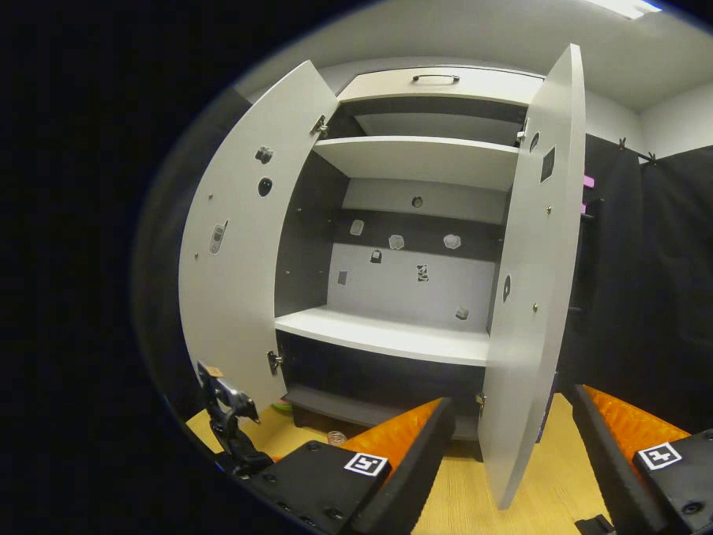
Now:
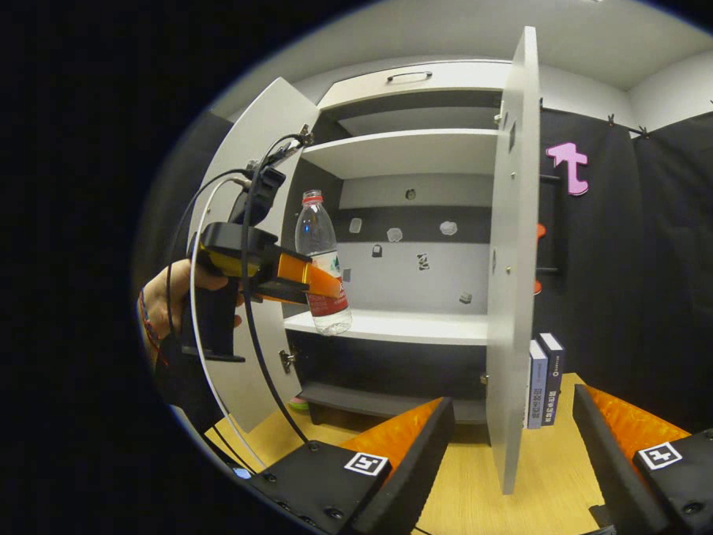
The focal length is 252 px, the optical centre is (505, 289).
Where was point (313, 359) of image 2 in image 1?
[300, 362]
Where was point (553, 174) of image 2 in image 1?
hidden
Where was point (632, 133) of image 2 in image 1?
[641, 158]
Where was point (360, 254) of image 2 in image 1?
[358, 258]
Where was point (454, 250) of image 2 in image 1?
[455, 264]
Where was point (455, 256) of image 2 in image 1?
[456, 271]
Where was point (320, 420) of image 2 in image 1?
[303, 424]
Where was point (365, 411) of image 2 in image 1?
[352, 419]
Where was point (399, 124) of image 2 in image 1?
[416, 128]
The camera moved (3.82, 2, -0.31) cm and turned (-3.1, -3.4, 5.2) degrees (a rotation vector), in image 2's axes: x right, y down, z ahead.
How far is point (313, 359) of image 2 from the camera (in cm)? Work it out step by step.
In image 1: (300, 362)
Lens distortion: too large to triangulate
Depth by eye ≈ 50.9 cm
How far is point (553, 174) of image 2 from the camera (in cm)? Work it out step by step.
In image 1: hidden, so can't triangulate
Depth by eye ≈ 93.1 cm
